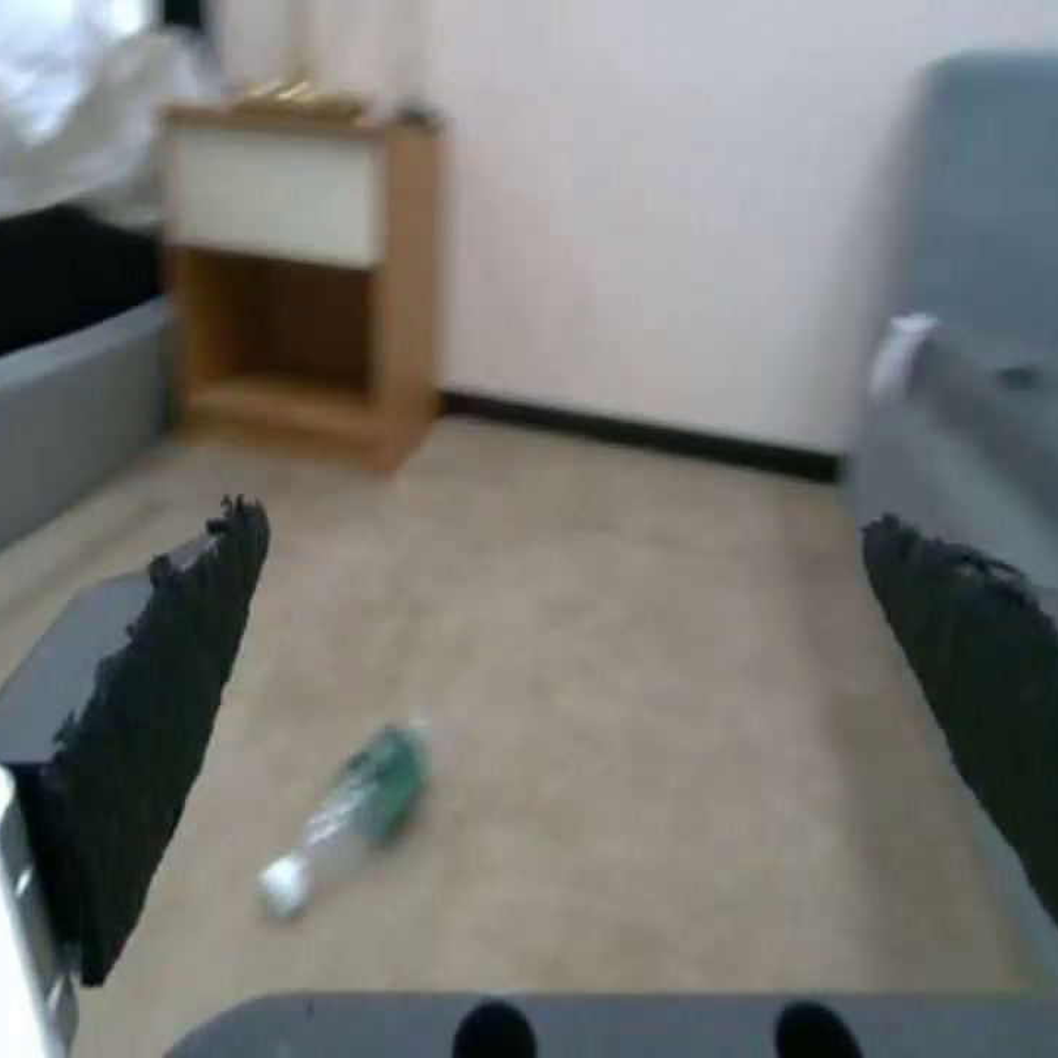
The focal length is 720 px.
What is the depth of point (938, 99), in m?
1.08
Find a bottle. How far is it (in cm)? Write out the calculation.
Position in the image: (347, 817)
Edge pixels: (321, 804), (379, 849)
Apparent span = sqrt((379 - 321)**2 + (849 - 804)**2) = 73 px
Real span ~ 6.2 cm
Distance = focal length * real span / apparent span = 720 * 6.2 / 73 = 61.2 cm
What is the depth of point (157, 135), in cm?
117.6
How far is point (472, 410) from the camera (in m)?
1.52
